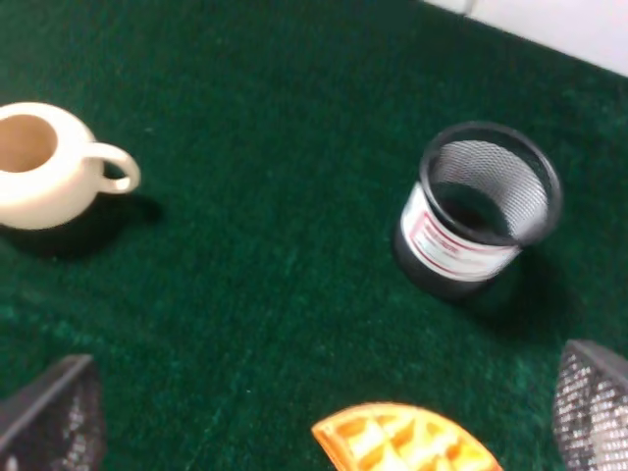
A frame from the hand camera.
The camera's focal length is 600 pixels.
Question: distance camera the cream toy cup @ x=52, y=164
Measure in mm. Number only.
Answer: 378

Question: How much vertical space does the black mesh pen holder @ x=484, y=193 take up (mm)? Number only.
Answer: 95

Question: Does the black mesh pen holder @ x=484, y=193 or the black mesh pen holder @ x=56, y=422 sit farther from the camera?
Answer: black mesh pen holder @ x=484, y=193

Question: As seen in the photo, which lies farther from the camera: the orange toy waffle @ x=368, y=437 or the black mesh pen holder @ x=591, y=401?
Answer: orange toy waffle

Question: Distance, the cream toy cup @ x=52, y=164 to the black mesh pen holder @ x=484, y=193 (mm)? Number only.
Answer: 295

